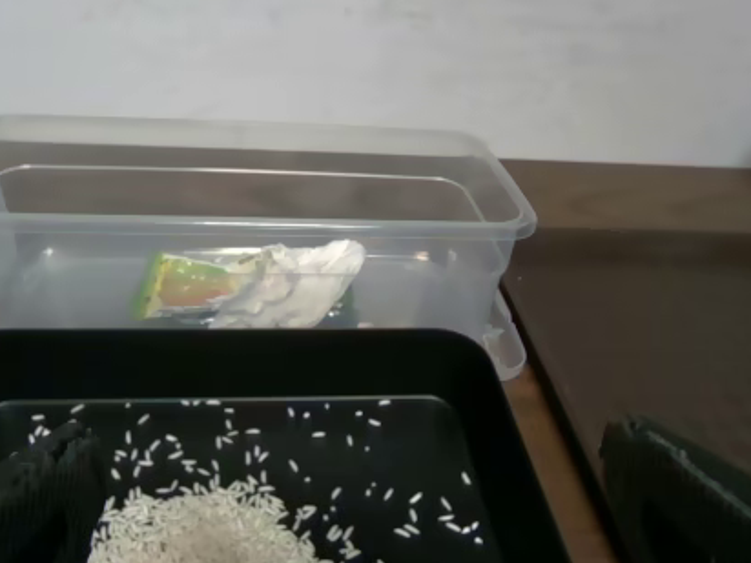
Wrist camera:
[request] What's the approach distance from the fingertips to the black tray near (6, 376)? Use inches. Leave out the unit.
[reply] 6.6
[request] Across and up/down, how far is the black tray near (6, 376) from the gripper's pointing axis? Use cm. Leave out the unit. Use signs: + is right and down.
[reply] (-17.4, 12.1)
